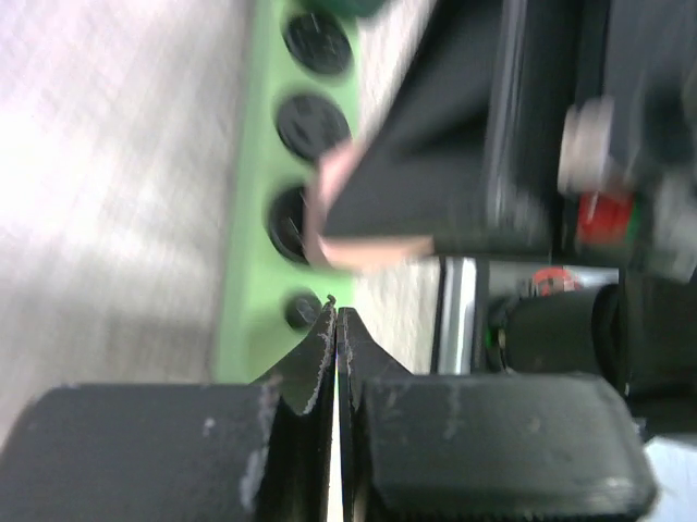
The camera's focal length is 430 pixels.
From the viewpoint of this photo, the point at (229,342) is 16 centimetres away.
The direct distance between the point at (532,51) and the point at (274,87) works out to 13 centimetres.
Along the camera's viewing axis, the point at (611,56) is 6 centimetres out.
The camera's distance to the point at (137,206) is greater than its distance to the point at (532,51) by 10 centimetres.
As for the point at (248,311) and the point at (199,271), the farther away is the point at (199,271).
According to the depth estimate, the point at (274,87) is 18 centimetres from the camera.
